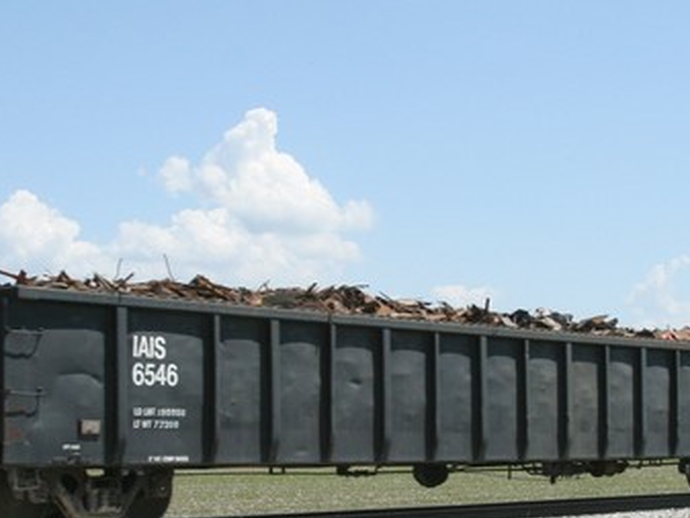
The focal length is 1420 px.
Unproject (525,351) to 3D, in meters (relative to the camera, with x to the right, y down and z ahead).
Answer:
(2.69, 1.38, 21.00)

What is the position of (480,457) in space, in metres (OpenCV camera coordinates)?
(1.96, 2.88, 20.32)

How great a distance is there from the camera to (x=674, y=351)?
78.8ft

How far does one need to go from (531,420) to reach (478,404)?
4.22 feet

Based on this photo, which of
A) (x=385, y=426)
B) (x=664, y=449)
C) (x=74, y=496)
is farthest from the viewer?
(x=664, y=449)

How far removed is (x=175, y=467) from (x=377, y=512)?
3.45m

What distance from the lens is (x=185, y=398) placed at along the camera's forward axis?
16596 mm

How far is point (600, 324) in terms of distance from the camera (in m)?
23.5

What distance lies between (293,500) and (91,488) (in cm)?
1313

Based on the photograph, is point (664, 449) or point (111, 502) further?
point (664, 449)

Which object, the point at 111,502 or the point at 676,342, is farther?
the point at 676,342

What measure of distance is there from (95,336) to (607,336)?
968 cm

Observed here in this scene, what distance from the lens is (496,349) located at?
2066 cm

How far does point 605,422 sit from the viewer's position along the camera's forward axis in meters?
22.5

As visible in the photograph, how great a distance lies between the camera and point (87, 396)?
15.7 meters

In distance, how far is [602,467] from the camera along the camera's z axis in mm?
23234

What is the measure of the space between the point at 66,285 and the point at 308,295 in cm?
364

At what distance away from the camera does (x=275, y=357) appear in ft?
57.2

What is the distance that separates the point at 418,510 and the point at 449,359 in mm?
2191

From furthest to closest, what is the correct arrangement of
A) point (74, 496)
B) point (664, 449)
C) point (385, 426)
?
point (664, 449)
point (385, 426)
point (74, 496)

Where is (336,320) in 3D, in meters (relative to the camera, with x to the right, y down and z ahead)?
(-0.10, 0.80, 18.32)

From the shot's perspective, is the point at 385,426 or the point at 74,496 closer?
the point at 74,496

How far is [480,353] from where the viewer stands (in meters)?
20.2
